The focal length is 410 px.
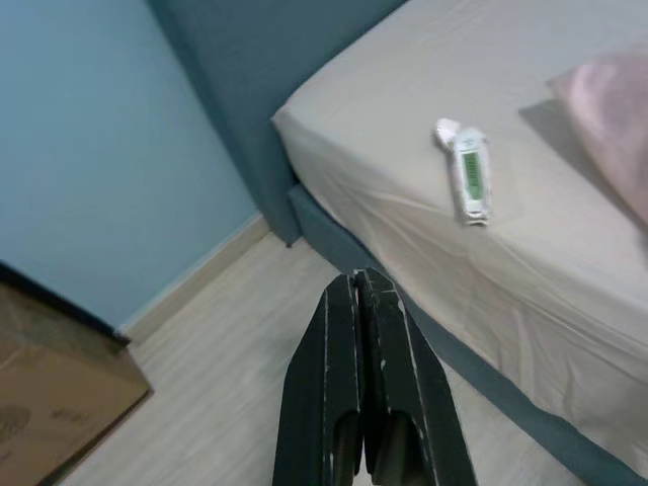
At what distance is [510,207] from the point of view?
459mm

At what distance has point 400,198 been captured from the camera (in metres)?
0.540

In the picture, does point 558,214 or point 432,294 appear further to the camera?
point 432,294

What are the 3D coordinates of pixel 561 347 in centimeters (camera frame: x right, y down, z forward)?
(25.7, 11.4, 45.3)

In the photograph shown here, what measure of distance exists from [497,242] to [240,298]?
687 mm

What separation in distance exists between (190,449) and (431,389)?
0.915 metres

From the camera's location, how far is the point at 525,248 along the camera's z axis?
431mm

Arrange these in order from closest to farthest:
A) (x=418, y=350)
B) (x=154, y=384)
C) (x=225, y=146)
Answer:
(x=418, y=350), (x=225, y=146), (x=154, y=384)

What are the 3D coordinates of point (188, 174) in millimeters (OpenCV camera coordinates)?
(-274, -136, 829)

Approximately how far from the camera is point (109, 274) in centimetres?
84.5

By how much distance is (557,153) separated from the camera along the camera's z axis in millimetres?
479

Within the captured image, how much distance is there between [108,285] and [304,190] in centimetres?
45.0

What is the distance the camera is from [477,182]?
1.530 ft

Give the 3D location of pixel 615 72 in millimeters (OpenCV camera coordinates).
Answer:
(274, -162, 395)

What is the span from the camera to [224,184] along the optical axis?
0.891 m

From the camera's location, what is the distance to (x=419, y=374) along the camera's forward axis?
0.070m

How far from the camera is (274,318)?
0.952 m

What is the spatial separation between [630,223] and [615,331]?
10.9 cm

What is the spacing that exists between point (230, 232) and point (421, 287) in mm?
523

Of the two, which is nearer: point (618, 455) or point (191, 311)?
point (618, 455)

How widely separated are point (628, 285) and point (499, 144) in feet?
0.708

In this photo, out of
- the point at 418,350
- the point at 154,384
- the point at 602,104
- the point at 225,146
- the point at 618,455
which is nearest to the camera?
the point at 418,350
